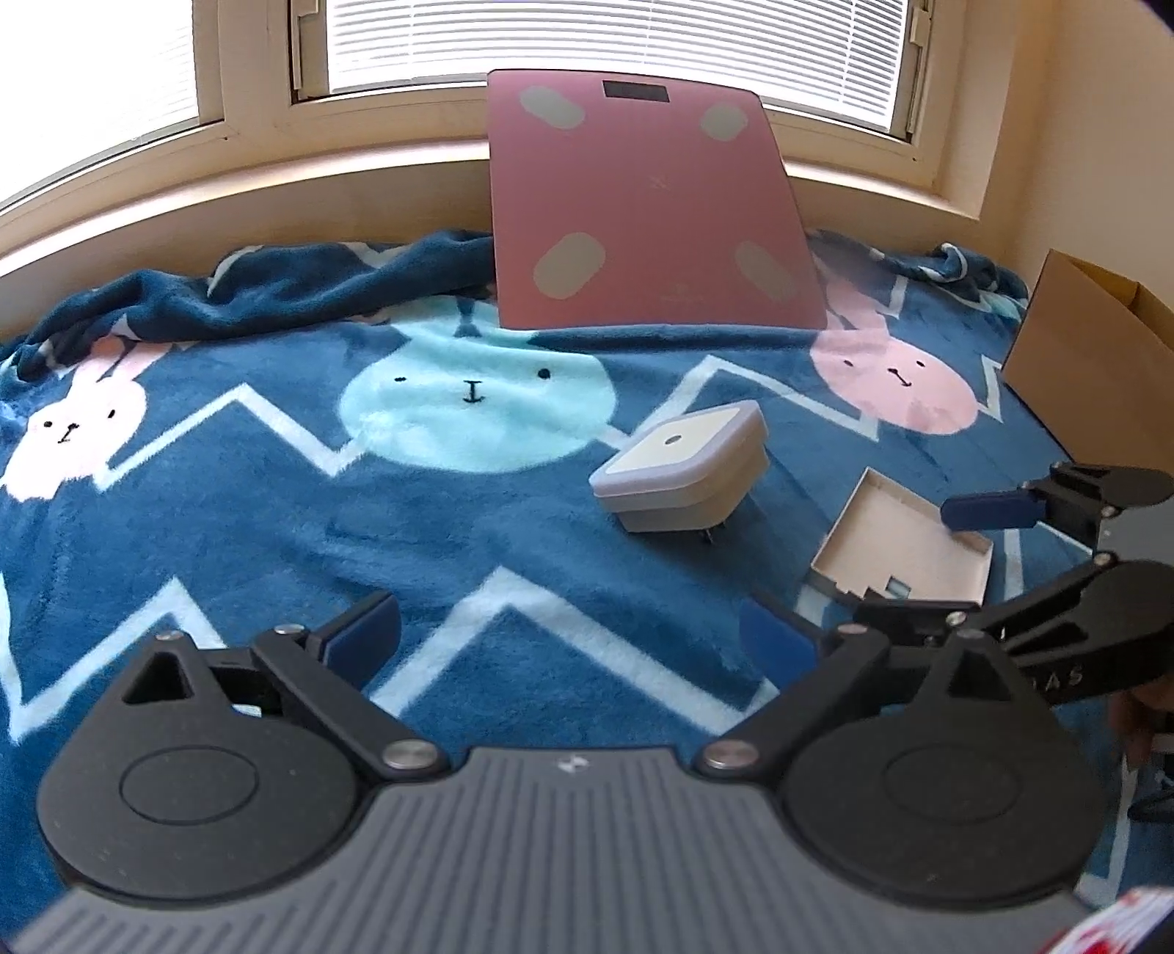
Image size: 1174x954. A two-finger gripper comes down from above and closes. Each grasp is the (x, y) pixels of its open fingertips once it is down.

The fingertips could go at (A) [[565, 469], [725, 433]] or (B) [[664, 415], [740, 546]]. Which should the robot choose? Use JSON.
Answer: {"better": "B", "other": "slips"}

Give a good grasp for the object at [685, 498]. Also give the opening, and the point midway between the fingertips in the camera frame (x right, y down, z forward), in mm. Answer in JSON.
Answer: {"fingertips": [[660, 419], [681, 546]], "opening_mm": 77, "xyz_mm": [41, 5, 229]}

